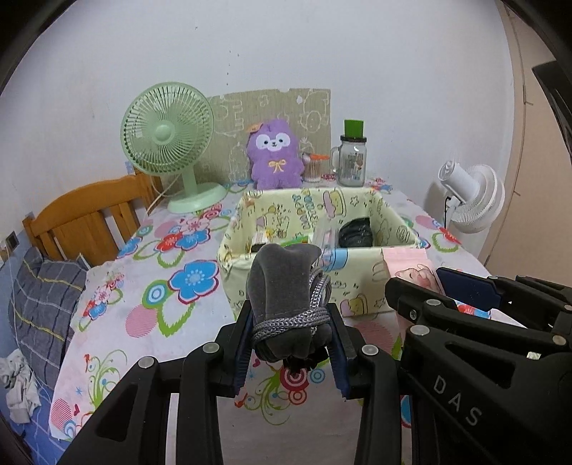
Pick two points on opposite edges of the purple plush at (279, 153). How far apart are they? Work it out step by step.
Physical size ≈ 13.9 cm
Edges: (248, 160), (299, 150)
Size in pixels = sqrt((299 - 248)^2 + (160 - 150)^2) = 52 px
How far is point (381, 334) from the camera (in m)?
0.220
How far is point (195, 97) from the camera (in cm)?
34.5
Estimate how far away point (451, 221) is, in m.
0.671
